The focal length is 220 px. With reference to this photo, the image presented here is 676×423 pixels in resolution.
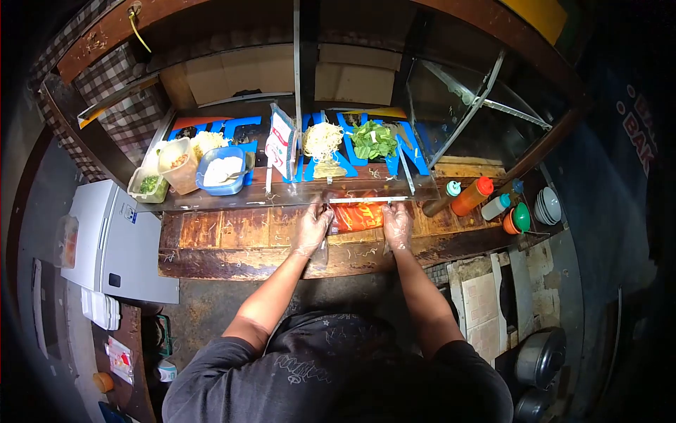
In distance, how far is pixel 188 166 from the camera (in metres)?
0.43

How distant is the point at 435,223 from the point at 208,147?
0.73 meters

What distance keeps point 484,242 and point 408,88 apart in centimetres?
62.7

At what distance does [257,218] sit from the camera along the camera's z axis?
2.020ft

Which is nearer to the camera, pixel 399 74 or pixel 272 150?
pixel 272 150

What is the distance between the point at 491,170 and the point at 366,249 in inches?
21.38

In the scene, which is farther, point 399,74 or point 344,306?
point 344,306

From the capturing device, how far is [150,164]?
0.47 metres

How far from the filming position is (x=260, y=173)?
0.53 metres

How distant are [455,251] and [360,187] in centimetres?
39.3

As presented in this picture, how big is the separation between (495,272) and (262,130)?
1.28m

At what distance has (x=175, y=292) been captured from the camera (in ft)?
3.91

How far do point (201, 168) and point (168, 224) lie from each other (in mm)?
287

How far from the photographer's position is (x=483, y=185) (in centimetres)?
53.3

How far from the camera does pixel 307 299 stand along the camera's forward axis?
1345mm

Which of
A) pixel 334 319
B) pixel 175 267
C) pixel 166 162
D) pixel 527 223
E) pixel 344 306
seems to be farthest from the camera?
pixel 344 306

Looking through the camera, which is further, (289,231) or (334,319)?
(289,231)

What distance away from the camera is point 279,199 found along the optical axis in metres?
0.50

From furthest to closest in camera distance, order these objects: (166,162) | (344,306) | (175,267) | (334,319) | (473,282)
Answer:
(344,306) > (473,282) > (175,267) > (166,162) > (334,319)

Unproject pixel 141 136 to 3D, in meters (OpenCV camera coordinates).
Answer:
(-0.885, -0.335, 0.669)

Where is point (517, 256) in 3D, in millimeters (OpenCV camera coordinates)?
(1085, 280, 903)

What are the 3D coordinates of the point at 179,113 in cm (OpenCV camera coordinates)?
(-57.2, -35.6, 60.8)

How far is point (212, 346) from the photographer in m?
0.25
